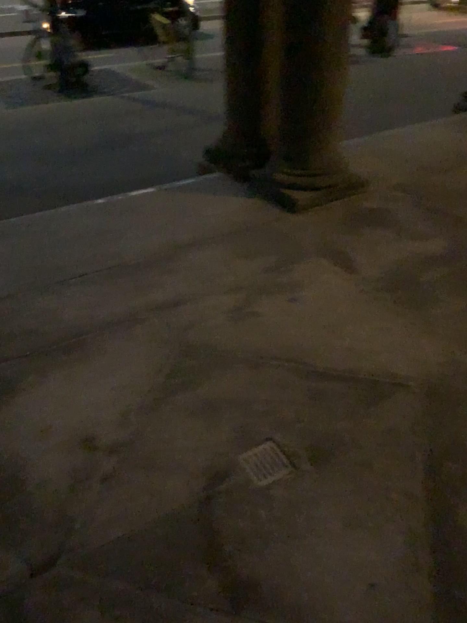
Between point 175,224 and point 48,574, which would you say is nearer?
point 48,574

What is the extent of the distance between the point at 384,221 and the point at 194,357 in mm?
1643

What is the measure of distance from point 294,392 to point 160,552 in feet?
2.53

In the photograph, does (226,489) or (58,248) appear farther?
(58,248)

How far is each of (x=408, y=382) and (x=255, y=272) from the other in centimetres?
101

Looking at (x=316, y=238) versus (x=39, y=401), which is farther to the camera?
(x=316, y=238)

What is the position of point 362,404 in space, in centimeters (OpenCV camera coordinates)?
(48, 37, 191)

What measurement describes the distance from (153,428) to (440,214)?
231 centimetres

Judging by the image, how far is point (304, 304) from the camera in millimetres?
2445

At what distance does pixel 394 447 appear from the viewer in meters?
1.74

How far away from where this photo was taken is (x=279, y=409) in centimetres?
191

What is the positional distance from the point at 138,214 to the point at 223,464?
6.80 feet

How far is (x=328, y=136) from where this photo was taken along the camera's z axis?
10.6 feet

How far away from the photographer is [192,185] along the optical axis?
3775 millimetres

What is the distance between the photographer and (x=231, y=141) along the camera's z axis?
152 inches

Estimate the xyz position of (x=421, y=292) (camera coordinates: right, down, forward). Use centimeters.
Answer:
(91, -6, 250)

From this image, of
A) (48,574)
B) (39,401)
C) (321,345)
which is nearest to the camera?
(48,574)

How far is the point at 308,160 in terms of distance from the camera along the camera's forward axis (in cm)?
325

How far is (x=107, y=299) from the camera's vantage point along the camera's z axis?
2520 millimetres

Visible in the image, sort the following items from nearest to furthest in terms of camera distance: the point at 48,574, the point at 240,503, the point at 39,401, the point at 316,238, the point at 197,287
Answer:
the point at 48,574 < the point at 240,503 < the point at 39,401 < the point at 197,287 < the point at 316,238

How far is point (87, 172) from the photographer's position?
4.45 metres

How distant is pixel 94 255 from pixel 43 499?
5.15 feet

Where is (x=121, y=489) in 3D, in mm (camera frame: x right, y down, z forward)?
(-352, 584, 1634)
